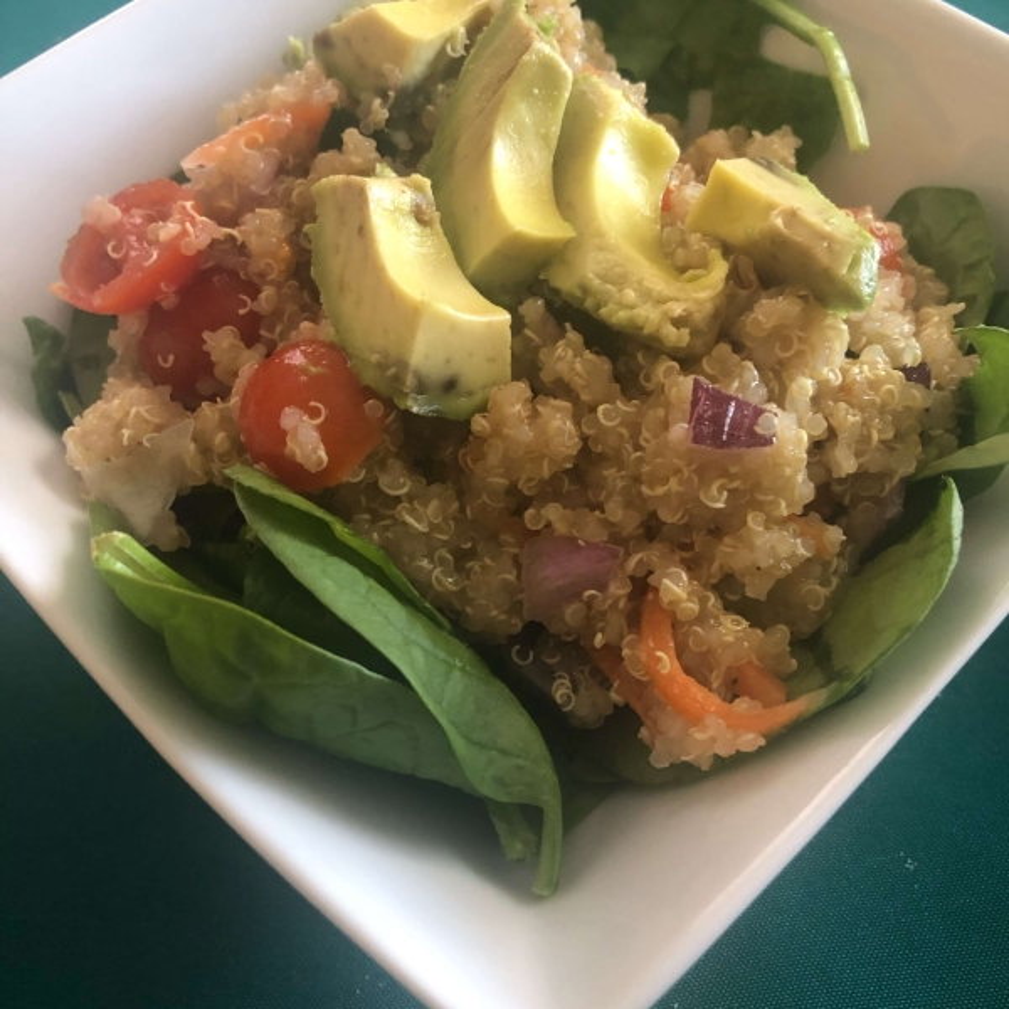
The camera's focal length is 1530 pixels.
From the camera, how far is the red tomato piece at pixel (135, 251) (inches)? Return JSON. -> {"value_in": 10.3}
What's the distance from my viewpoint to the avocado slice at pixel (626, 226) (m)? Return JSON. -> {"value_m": 0.239}
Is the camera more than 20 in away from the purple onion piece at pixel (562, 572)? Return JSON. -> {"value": false}
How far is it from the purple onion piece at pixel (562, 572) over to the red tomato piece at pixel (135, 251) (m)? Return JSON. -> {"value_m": 0.094}
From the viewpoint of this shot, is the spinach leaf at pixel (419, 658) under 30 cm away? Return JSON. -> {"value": true}
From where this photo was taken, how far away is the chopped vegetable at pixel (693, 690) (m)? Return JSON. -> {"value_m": 0.223}
